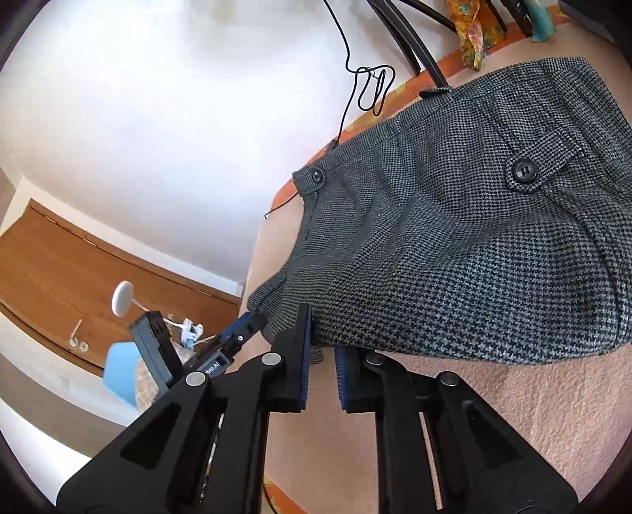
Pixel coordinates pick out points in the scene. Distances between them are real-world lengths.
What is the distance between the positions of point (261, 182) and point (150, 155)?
0.37 m

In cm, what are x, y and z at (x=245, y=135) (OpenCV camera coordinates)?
(-16.0, -25.4, 48.5)

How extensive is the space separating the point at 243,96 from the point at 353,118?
21.7 centimetres

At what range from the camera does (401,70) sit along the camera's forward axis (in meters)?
0.29

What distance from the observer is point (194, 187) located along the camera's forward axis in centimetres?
69.4

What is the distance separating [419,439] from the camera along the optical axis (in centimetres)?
4.4

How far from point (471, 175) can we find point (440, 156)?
0.04 metres

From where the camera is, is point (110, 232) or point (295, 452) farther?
point (110, 232)

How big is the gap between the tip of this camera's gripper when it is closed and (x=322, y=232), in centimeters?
15.3

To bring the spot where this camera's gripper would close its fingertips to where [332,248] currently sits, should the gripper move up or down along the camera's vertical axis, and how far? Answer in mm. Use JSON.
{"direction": "up", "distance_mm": 38}

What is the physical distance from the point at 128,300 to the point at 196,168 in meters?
0.41

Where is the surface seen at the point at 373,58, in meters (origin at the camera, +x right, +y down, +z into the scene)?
(0.089, -0.301, 0.287)

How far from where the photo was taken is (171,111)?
0.42 meters

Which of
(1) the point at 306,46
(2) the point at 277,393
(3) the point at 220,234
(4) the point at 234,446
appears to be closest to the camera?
(4) the point at 234,446

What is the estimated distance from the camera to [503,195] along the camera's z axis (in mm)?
118

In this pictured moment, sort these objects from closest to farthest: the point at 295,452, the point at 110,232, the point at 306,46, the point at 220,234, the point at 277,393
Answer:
the point at 277,393, the point at 295,452, the point at 306,46, the point at 220,234, the point at 110,232

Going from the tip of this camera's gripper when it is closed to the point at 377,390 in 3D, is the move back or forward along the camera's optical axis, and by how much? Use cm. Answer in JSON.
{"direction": "back", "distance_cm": 5.9}

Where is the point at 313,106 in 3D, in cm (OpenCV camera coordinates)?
(-0.5, -26.7, 39.8)

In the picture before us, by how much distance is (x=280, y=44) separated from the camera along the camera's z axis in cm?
28.4

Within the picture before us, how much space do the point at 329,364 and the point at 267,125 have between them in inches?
17.86

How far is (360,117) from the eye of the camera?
15.36 inches

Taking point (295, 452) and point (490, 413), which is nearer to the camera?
point (490, 413)

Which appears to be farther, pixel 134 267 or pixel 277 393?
pixel 134 267

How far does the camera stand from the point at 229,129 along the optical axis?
18.58 inches

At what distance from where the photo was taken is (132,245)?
1.30m

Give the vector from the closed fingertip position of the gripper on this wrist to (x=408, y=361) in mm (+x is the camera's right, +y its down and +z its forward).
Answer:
(65, 44, 25)

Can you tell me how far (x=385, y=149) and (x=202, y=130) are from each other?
1.498 feet
